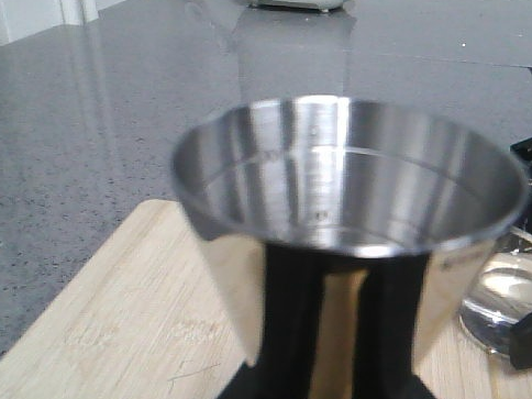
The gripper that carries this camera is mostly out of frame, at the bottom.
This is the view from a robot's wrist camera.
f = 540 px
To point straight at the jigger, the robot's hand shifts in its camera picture up.
